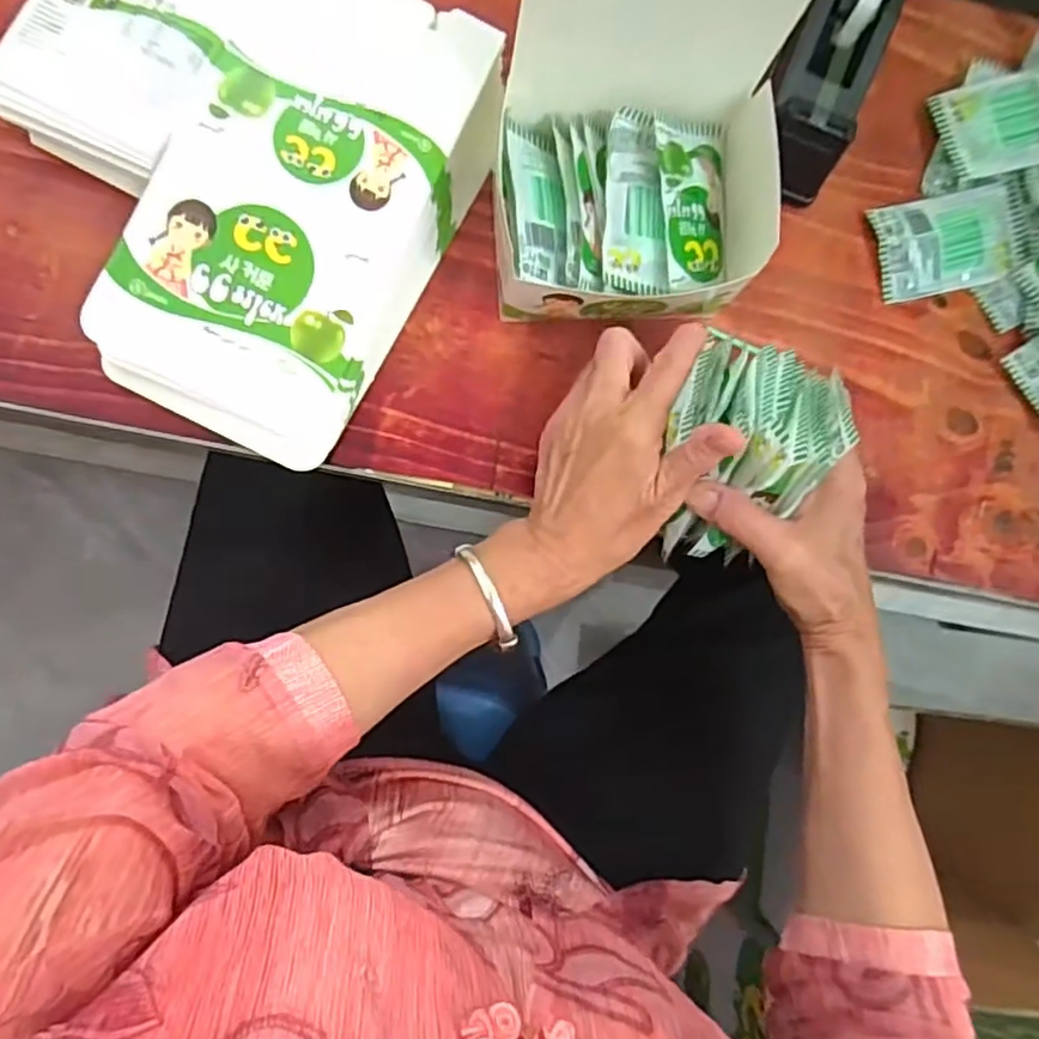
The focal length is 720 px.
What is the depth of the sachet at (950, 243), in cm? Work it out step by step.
Opposite edges: (877, 259), (1016, 230)
Physical span ≈ 9.9 cm
Apparent span = √((1016 − 877)² + (259 − 230)²) = 142 px
Distance = focal length × physical span / apparent span = 720 × 9.9 / 142 = 50.2 cm
